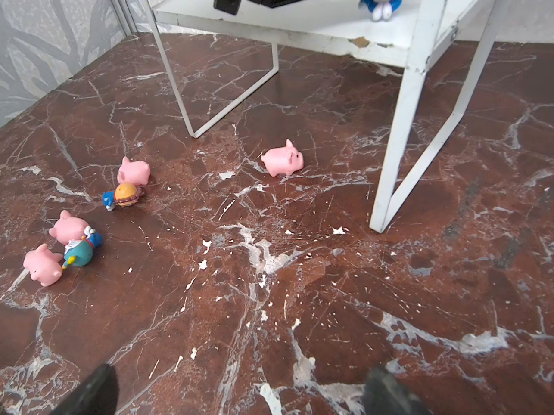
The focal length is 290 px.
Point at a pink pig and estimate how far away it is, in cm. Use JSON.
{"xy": [283, 160], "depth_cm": 34.3}
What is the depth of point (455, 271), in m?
0.249
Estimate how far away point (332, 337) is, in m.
0.237
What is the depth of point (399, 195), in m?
0.304
